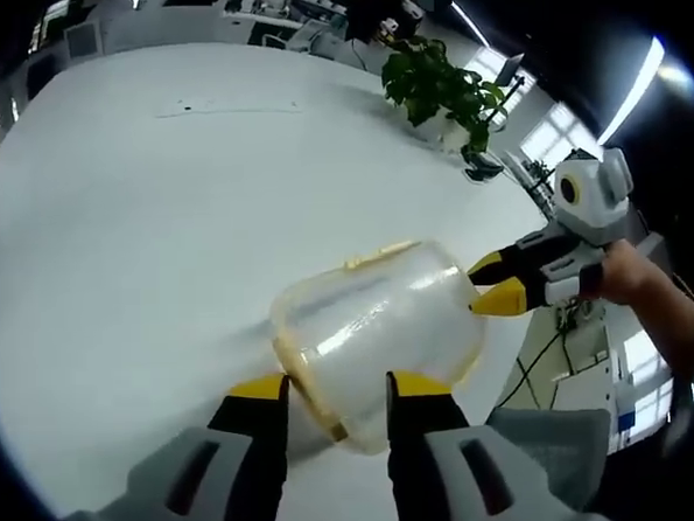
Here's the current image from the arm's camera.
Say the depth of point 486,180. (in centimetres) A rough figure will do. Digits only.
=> 75
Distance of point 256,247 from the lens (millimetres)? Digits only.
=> 216
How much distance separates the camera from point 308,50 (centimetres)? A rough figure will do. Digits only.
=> 193
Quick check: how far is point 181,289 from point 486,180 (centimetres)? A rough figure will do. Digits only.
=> 91
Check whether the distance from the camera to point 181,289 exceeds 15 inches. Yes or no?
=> No
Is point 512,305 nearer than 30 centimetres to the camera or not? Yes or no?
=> Yes
